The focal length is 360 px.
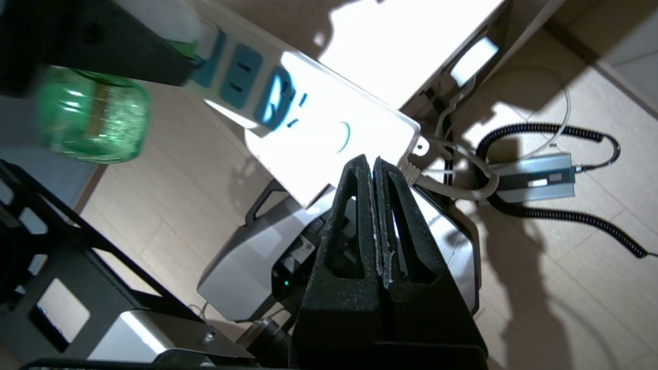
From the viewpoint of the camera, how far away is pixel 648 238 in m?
0.804

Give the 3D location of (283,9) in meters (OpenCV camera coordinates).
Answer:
(-0.028, -0.110, 0.227)

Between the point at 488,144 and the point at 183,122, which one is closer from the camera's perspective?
the point at 488,144

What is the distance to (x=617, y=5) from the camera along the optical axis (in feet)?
1.887

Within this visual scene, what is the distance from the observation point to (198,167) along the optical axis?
110.8 centimetres

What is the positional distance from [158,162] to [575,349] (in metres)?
1.304

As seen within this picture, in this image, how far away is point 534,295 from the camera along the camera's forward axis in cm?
91.6

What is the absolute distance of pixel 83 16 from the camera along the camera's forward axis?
0.130 m

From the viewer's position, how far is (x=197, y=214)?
1.147 metres

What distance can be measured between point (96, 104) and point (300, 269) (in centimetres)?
77.3

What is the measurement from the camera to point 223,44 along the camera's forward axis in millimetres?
198

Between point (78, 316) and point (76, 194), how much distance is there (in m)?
1.050

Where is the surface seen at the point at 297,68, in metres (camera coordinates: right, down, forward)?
(-0.016, -0.060, 0.187)

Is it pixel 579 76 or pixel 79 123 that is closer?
pixel 79 123

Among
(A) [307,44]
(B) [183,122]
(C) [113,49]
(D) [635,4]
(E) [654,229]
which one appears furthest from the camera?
(B) [183,122]

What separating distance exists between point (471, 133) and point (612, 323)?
58.2cm

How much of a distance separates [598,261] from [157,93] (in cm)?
129.3

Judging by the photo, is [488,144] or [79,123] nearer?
[79,123]

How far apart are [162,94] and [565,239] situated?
3.896 feet

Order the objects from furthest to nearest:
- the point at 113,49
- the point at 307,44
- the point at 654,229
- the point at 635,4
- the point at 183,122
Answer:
the point at 183,122, the point at 654,229, the point at 635,4, the point at 307,44, the point at 113,49

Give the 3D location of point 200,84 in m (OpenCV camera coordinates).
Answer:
(-0.072, -0.057, 0.207)

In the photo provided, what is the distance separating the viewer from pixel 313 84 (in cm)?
18.6

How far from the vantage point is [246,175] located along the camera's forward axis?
41.17 inches
